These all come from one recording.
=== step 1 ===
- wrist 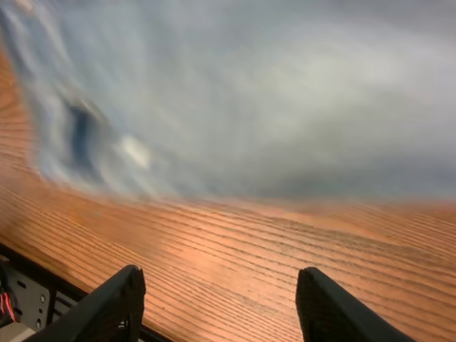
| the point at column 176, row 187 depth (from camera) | 31.7 cm. |
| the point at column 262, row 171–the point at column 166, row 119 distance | 10.9 cm. |
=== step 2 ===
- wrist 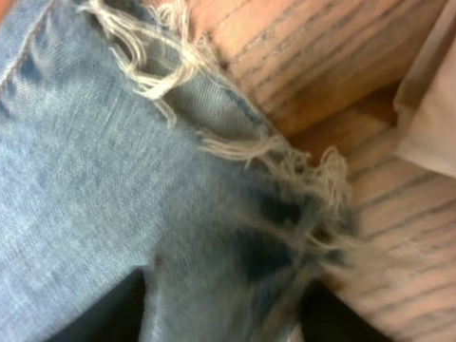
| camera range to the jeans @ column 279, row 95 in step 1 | 27.0 cm. |
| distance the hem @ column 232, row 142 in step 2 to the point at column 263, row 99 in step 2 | 1.5 cm. |
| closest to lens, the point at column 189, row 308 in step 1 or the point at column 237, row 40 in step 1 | The point at column 237, row 40 in step 1. |
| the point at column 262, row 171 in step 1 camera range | 28.6 cm. |
